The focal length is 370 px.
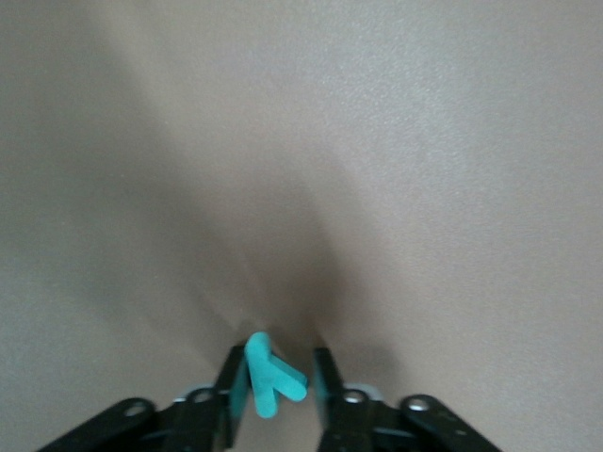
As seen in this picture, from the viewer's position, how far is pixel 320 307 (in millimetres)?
150

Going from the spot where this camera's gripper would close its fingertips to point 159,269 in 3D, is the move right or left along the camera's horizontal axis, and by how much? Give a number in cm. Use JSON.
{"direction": "left", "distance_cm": 5.0}

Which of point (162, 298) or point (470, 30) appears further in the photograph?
point (162, 298)

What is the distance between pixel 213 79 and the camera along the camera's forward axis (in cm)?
13.8

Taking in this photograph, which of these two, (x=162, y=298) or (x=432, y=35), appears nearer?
(x=432, y=35)

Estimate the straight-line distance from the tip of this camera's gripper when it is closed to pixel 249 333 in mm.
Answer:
25

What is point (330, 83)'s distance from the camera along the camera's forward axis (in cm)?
13.7

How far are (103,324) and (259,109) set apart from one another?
0.11 m

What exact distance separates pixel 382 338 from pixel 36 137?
0.16 m

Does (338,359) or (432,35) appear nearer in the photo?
(432,35)

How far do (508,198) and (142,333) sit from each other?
0.523 ft

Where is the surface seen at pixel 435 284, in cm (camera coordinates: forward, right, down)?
(14.7, 5.3, 2.2)

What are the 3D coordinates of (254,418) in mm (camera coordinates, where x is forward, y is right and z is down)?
(159, -22, 83)

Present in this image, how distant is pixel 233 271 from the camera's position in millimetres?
150

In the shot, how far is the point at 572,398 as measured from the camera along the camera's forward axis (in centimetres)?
15.1

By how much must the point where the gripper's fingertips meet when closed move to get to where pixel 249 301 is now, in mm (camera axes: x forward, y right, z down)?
(-13, -13, -33)

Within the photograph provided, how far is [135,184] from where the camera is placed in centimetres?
14.6

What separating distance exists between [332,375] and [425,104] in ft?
0.35

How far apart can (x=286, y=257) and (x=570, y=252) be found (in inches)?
4.40

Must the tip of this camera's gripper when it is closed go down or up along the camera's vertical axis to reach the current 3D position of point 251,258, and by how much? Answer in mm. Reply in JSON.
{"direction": "up", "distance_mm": 51}

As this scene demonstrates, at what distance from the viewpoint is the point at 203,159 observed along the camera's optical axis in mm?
143

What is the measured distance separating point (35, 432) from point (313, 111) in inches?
7.42

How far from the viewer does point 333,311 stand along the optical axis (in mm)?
150

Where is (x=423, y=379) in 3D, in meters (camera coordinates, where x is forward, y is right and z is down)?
(0.153, 0.050, 0.063)

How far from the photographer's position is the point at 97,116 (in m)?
0.14
